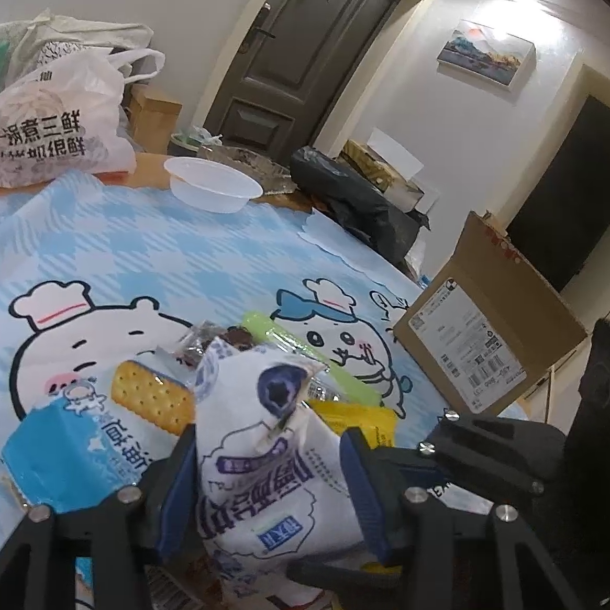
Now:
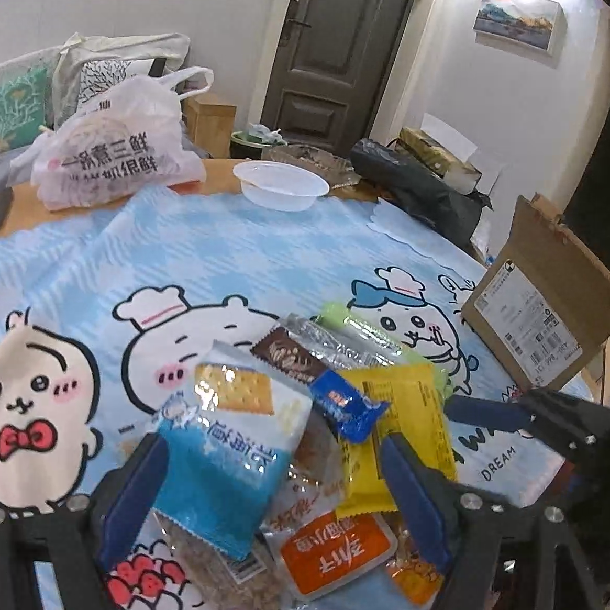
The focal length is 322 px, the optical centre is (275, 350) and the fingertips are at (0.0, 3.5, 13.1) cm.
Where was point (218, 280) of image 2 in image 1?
[129, 279]
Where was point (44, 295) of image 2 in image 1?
out of view
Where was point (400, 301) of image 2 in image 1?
[328, 316]
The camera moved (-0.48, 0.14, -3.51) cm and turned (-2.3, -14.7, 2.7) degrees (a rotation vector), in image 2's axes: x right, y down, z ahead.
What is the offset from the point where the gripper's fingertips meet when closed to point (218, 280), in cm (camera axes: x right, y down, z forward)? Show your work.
In image 1: (129, 279)
Lens distortion: too large to triangulate
Depth by eye ≈ 29.7 cm
Right of the camera ≈ -5.4 cm
Down from the camera ≈ -6.6 cm
Offset = (right, down, depth) - fingertips = (-5.4, -6.6, 29.7) - (0.0, 3.5, 13.1) = (-5.4, -10.1, 16.6) cm
If I closed now, would that point be between the fingertips? no
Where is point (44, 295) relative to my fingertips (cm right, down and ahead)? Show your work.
In image 1: out of view, so can't triangulate
Depth by eye ≈ 21.0 cm
Right of the camera ≈ -18.8 cm
Down from the camera ≈ -4.5 cm
Offset = (right, down, depth) - fingertips = (-18.8, -4.5, 21.0) - (0.0, 3.5, 13.1) = (-18.8, -8.0, 7.9) cm
If I closed now, would that point be between the fingertips? no
